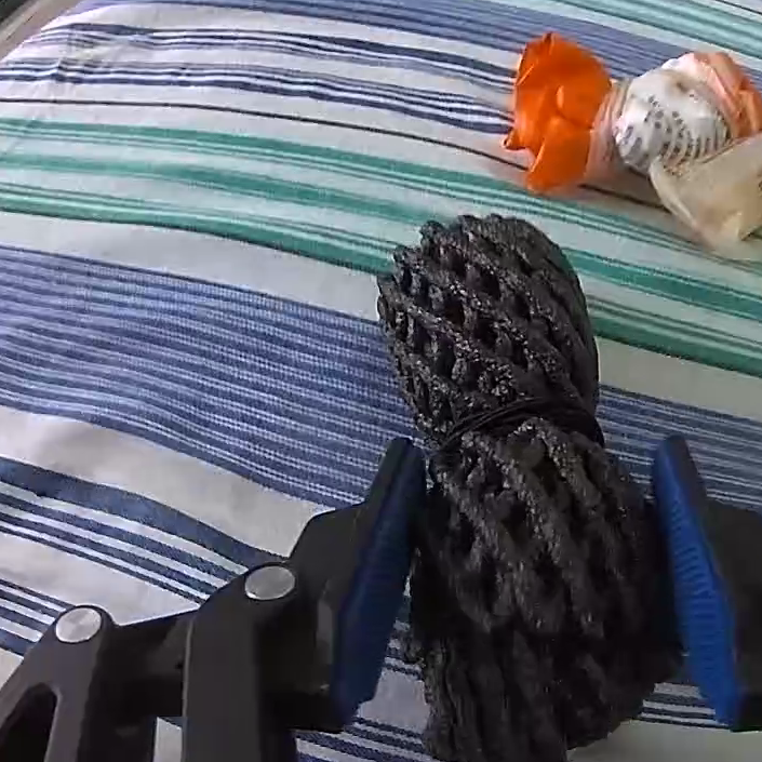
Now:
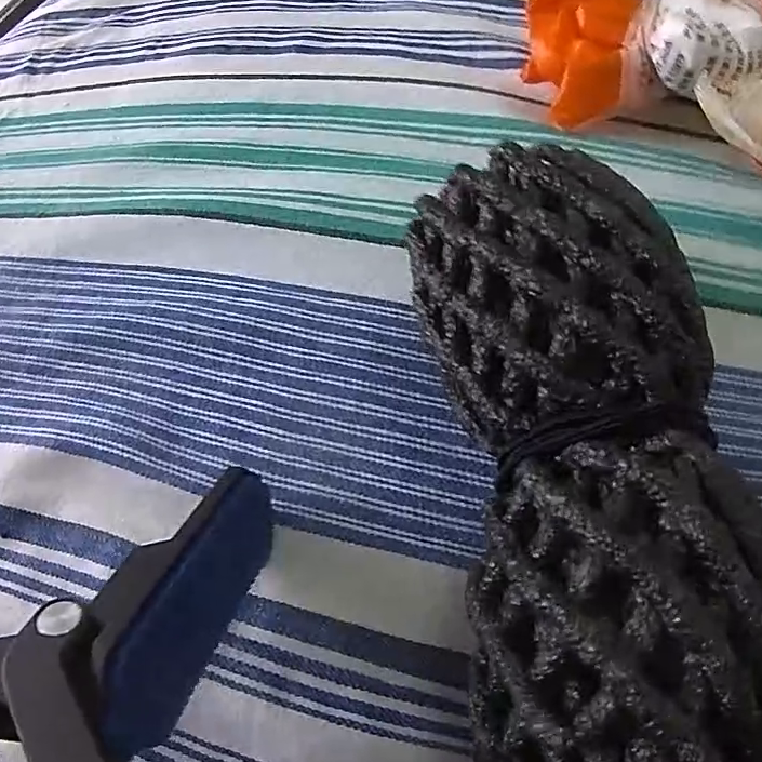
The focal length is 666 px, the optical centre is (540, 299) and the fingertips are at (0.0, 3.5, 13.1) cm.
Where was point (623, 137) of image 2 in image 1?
[587, 203]
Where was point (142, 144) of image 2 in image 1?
[169, 165]
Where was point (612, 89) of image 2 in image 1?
[581, 161]
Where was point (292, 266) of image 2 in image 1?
[305, 288]
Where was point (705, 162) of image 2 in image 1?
[653, 230]
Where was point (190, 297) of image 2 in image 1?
[216, 306]
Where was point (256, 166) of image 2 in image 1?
[272, 198]
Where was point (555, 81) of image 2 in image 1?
[533, 150]
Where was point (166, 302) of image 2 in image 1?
[195, 307]
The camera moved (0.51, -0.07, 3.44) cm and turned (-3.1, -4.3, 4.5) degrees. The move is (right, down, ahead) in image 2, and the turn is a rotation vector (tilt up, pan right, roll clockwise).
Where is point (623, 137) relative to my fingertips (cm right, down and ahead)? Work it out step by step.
Match in image 1: (587, 203)
Lens distortion: too large to triangulate
Depth by eye ≈ 17.8 cm
Right of the camera = (x − centre x) × depth ÷ focal length = (623 − 540) × 17.8 ÷ 666 = 2.2 cm
Down from the camera = (y − centre y) × depth ÷ focal length = (137 − 299) × 17.8 ÷ 666 = -4.3 cm
Offset = (right, down, depth) − fingertips = (2.2, -4.3, 17.8) − (0.0, 3.5, 13.1) = (2.2, -7.8, 4.7) cm
Between the fingers? no
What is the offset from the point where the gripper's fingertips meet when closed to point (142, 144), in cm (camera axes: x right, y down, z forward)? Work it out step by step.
Match in image 1: (169, 165)
Lens distortion: too large to triangulate
Depth by eye ≈ 17.0 cm
Right of the camera ≈ -12.0 cm
Down from the camera ≈ -4.7 cm
Offset = (right, down, depth) − fingertips = (-12.0, -4.7, 17.0) − (0.0, 3.5, 13.1) = (-12.0, -8.2, 3.9) cm
Between the fingers? no
